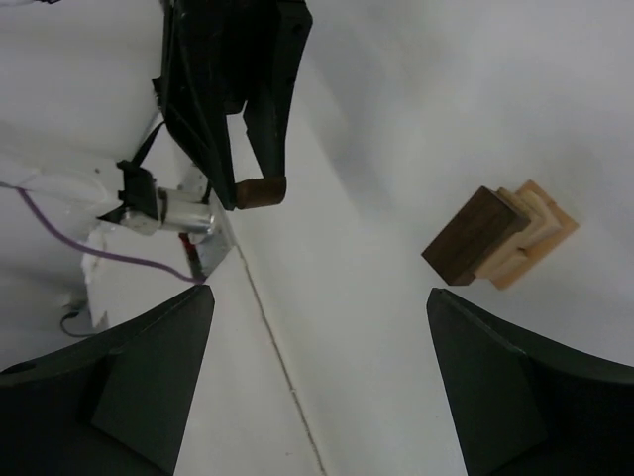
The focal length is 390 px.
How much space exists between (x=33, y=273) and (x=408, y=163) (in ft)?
3.925

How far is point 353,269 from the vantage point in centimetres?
42.8

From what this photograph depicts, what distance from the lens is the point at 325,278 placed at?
456 mm

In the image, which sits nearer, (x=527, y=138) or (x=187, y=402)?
(x=187, y=402)

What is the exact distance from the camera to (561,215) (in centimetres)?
28.6

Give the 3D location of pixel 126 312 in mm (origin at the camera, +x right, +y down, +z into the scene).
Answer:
(-432, 153, 844)

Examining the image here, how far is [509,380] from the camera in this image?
8.5cm

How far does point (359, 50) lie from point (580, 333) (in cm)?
36.5

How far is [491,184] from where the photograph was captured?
0.331 m

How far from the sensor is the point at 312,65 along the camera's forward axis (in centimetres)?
50.2

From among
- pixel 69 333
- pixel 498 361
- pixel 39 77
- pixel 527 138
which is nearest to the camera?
pixel 498 361

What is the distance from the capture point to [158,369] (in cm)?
10.2

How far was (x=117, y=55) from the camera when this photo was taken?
731 millimetres

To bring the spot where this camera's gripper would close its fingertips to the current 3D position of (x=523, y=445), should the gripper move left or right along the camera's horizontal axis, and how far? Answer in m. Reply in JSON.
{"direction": "right", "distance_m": 0.044}

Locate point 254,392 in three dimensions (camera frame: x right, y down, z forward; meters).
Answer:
(-0.094, 0.199, 0.519)

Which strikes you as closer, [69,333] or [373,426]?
[373,426]

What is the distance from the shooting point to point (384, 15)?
1.397 ft

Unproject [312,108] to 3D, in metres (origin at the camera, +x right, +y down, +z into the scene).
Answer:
(-0.015, -0.171, 0.495)

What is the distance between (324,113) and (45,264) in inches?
41.29

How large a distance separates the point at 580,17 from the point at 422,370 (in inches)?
12.44

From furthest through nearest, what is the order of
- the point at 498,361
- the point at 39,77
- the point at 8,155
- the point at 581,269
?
the point at 39,77 > the point at 8,155 > the point at 581,269 > the point at 498,361

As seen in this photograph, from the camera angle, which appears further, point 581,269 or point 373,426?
point 373,426

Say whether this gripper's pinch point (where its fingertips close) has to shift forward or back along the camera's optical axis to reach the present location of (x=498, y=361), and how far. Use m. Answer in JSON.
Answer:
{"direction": "back", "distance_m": 0.059}

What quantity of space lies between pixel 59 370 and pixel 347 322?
14.50 inches

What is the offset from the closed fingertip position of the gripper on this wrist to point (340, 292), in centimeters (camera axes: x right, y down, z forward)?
(2.1, 3.4, 28.9)

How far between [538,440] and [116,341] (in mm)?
93

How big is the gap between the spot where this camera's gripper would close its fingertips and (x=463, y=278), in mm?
135
